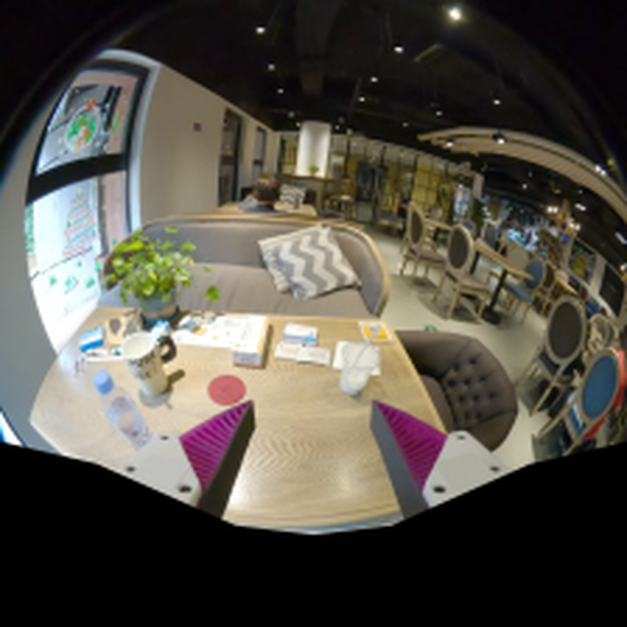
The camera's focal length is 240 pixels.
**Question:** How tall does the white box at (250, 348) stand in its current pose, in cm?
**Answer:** In this pose, the height of the white box at (250, 348) is 5.4 centimetres.

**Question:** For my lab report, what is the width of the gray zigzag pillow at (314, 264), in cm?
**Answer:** The estimated width of the gray zigzag pillow at (314, 264) is 33.5 centimetres.

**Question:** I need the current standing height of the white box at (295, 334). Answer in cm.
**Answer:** As it sits, the white box at (295, 334) is 2.2 centimetres tall.

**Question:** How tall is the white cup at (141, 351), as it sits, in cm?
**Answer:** The white cup at (141, 351) stands 13.3 centimetres high.

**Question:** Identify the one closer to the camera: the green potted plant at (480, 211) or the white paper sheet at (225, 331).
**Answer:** Weighing the green potted plant at (480, 211) against the white paper sheet at (225, 331) for camera distance, the nearer is the white paper sheet.

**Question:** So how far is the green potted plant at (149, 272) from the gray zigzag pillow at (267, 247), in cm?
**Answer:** distance from the green potted plant at (149, 272) to the gray zigzag pillow at (267, 247) is roughly 99.1 centimetres

